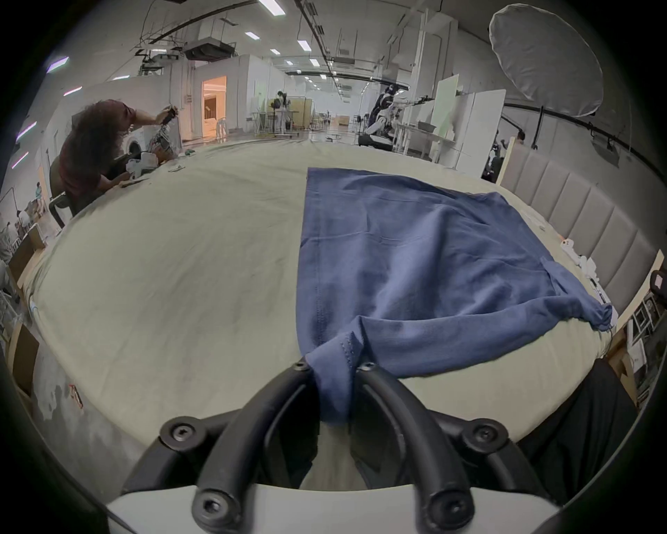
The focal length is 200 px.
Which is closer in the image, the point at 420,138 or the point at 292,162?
the point at 292,162

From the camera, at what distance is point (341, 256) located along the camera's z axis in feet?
0.606

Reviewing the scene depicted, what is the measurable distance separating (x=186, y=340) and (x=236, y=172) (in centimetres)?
39.1

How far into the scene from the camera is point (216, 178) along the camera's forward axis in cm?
34.7

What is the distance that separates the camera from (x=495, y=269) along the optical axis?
0.652 ft

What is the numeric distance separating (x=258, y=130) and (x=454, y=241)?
22.696 ft

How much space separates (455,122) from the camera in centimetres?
270.1

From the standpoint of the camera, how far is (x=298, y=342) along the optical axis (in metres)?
0.122

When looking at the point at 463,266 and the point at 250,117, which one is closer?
the point at 463,266

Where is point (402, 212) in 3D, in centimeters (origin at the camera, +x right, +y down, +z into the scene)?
(10.1, -8.2, 27.2)

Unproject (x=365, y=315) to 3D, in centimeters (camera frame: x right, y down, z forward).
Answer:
(2.3, 3.4, 13.9)

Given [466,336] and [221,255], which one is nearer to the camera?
[466,336]

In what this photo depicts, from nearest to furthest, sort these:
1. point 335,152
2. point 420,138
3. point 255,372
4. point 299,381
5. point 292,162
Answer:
point 299,381 → point 255,372 → point 292,162 → point 335,152 → point 420,138

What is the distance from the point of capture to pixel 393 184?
1.149 feet

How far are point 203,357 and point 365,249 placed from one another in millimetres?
168

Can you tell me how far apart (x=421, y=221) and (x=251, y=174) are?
0.341 metres

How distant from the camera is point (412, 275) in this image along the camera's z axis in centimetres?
16.7

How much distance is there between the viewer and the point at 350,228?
226mm

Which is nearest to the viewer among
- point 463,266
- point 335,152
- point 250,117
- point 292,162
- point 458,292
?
point 458,292

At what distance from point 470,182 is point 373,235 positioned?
837 millimetres

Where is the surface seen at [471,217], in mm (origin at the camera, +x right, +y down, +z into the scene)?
(278, -101, 328)

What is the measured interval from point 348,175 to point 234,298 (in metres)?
0.313

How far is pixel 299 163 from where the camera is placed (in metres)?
0.452
